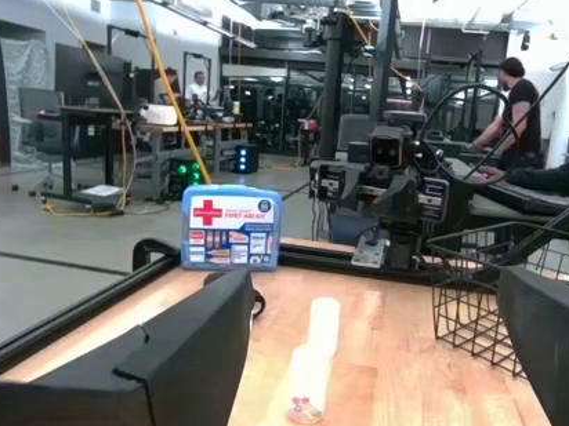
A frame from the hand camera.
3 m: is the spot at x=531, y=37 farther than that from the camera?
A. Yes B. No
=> A
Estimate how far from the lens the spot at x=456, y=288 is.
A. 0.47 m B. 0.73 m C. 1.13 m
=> B
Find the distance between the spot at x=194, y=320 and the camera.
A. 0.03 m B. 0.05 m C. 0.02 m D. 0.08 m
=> D
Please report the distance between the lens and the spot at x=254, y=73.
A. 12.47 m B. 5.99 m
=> B
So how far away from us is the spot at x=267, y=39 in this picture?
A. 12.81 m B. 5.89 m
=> B
